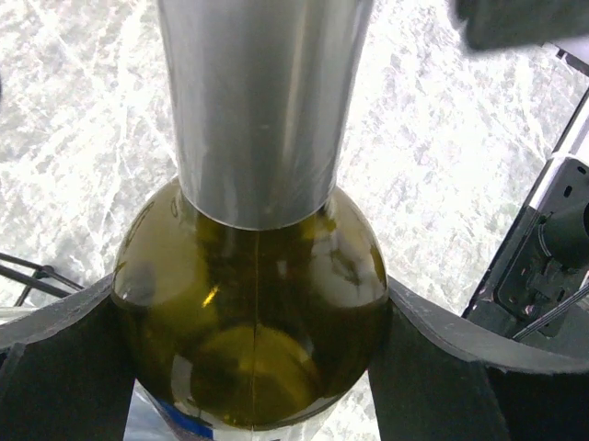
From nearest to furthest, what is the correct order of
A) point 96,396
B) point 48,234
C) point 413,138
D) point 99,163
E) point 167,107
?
1. point 96,396
2. point 48,234
3. point 99,163
4. point 167,107
5. point 413,138

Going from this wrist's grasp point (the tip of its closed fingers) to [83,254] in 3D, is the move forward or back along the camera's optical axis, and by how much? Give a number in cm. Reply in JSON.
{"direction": "forward", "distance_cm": 21.5}

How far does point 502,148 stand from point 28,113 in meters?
0.519

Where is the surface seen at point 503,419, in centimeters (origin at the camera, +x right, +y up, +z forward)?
(3.0, -2.9, 5.8)

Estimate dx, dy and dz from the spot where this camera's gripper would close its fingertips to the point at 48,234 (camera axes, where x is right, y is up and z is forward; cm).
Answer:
(-22.1, 0.5, 21.6)

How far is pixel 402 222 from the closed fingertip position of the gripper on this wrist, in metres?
0.300

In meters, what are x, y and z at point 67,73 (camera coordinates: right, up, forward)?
(-0.246, 0.160, 0.415)

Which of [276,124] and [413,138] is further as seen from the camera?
[413,138]

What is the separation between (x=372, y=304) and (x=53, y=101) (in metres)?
0.431

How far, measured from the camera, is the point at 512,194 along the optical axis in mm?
450

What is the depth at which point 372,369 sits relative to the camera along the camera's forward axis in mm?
126

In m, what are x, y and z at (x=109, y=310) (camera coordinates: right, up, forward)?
(-0.048, -0.023, 0.100)

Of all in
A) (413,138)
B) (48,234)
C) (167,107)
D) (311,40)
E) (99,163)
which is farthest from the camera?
(413,138)

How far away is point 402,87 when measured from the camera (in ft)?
1.543

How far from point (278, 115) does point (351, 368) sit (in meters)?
0.071

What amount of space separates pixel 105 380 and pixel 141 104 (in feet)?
1.240

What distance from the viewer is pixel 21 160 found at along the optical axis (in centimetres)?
38.1

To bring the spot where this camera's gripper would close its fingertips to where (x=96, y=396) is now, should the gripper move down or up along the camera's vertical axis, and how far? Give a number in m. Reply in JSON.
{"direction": "down", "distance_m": 0.024}

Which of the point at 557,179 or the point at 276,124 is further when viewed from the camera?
the point at 557,179

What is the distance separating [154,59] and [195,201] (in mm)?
417

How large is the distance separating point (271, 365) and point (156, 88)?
1.320ft

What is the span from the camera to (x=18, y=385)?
0.064 meters

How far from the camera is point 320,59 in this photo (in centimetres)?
6.1

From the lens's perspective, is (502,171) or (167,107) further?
(502,171)

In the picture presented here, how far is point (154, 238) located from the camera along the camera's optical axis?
9.3 cm

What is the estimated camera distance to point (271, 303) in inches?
3.54

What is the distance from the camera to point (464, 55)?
1.632 feet
